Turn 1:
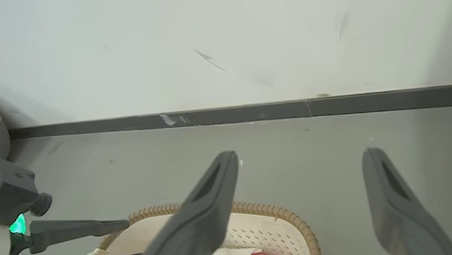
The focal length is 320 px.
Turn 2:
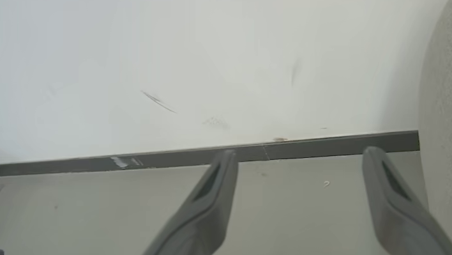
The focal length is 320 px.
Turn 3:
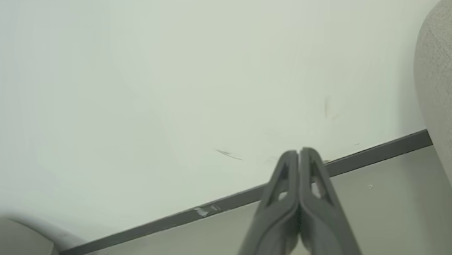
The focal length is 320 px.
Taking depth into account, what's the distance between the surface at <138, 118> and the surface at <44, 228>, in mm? The distance is about 662mm.
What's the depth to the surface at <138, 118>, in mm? Approximately 692mm.
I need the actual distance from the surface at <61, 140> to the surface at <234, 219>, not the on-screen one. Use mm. Approximately 434mm.
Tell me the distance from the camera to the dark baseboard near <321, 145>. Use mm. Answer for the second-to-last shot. About 521mm.
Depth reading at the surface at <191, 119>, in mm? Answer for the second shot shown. Estimated at 573mm.
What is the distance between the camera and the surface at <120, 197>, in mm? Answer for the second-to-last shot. Maybe 690mm.
